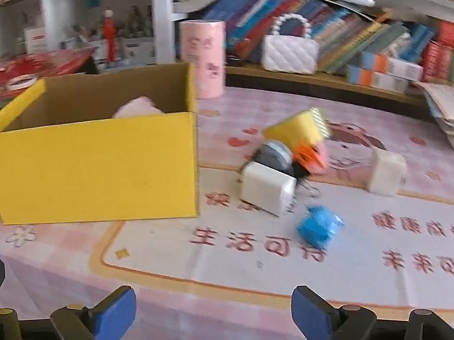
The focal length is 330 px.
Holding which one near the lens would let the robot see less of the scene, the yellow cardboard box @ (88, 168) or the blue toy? The yellow cardboard box
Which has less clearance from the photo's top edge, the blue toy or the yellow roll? The yellow roll
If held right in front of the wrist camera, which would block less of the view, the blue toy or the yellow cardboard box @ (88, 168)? The blue toy
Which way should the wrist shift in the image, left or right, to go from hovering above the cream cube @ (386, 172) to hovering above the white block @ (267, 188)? Left
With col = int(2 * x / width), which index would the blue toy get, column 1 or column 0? Column 1
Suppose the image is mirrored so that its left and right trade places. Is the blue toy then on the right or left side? Left
